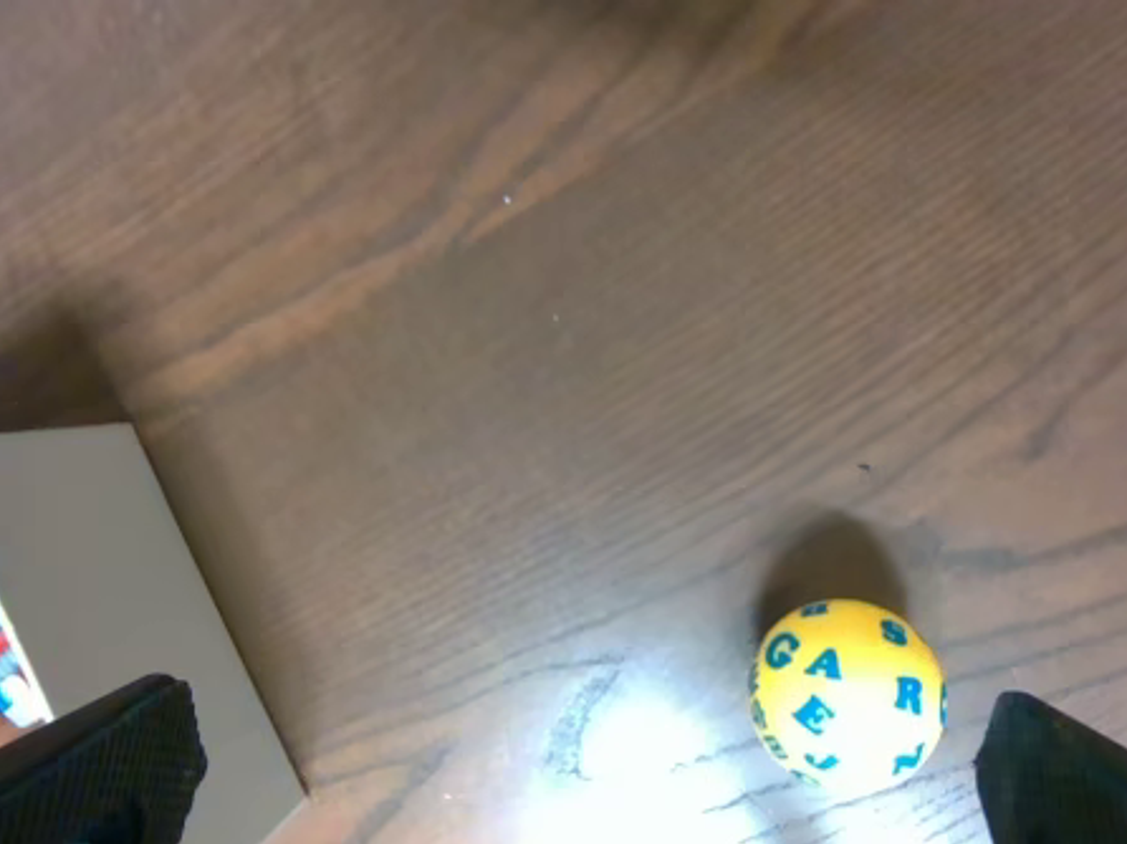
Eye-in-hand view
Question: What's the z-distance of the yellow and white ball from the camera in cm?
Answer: approximately 26.0 cm

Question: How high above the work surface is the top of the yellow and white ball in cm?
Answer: approximately 6.5 cm

